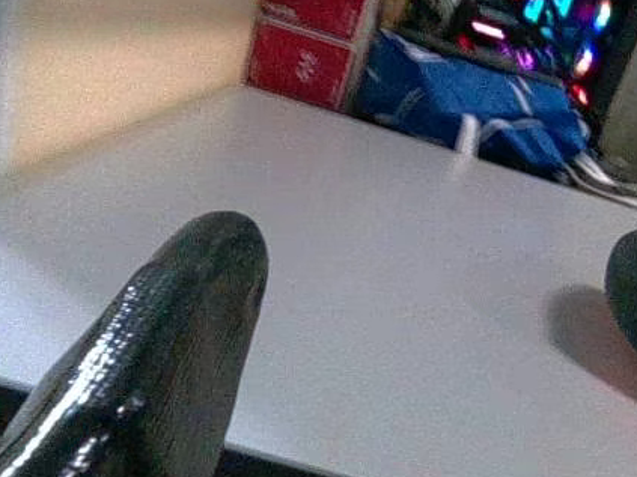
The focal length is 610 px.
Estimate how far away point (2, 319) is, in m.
0.248
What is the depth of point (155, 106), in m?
0.600
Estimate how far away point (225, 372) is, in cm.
8.1
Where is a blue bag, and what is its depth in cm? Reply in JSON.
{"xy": [478, 109], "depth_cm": 88.2}
